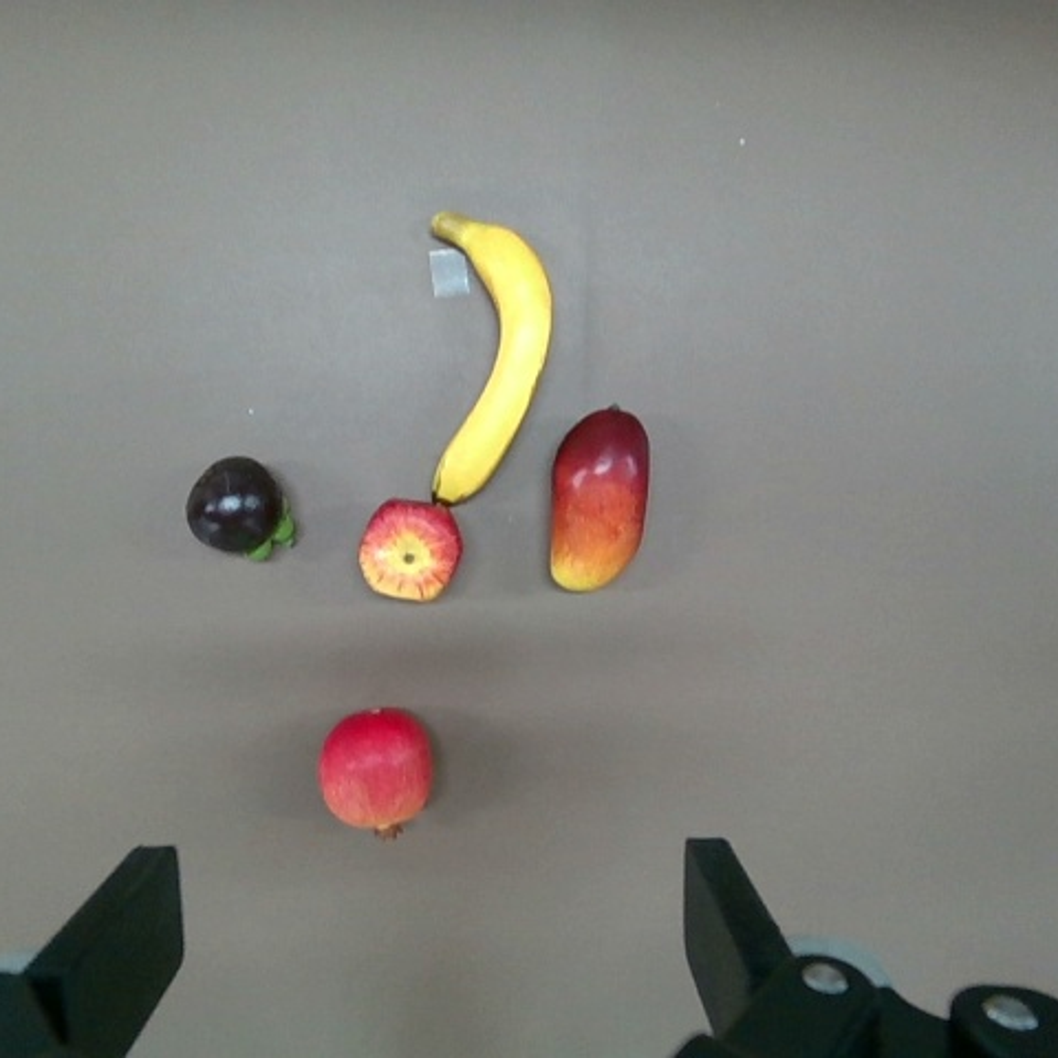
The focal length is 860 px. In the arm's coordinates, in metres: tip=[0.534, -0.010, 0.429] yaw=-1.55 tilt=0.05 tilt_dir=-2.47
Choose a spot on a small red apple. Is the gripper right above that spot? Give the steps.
Small red apple: pixel (408, 552)
Where the gripper would land: (459, 561)
Offset right in the picture ≈ -0.032 m
Offset up in the picture ≈ 0.008 m
Picture right, in the arm's axes = (cos(yaw), sin(yaw)) = (cos(-1.55), sin(-1.55)) = (0.021, -1.000)
Picture up, in the arm's axes = (-sin(yaw), cos(yaw)) = (1.000, 0.021)
Move = offset right × picture right + offset up × picture up = -0.032 × (0.021, -1.000) + 0.008 × (1.000, 0.021) = (0.007, 0.032) m
Target = tip + move = (0.534, -0.010) + (0.007, 0.032) = (0.541, 0.022) m
Length of the move = √(0.007² + 0.032²) = 0.033 m
Lined up (within 0.02 m)? 0.033 ≥ 0.02, so no
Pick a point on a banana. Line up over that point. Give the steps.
Banana: pixel (512, 274)
Where the gripper would land: (459, 561)
Offset right in the picture ≈ 0.037 m
Offset up in the picture ≈ 0.181 m
Picture right, in the arm's axes = (cos(yaw), sin(yaw)) = (cos(-1.55), sin(-1.55)) = (0.021, -1.000)
Picture up, in the arm's axes = (-sin(yaw), cos(yaw)) = (1.000, 0.021)
Move = offset right × picture right + offset up × picture up = 0.037 × (0.021, -1.000) + 0.181 × (1.000, 0.021) = (0.182, -0.033) m
Target = tip + move = (0.534, -0.010) + (0.182, -0.033) = (0.716, -0.043) m
Length of the move = √(0.182² + (-0.033)²) = 0.185 m
Lined up before moving (within 0.02 m)? 0.185 ≥ 0.02, so no
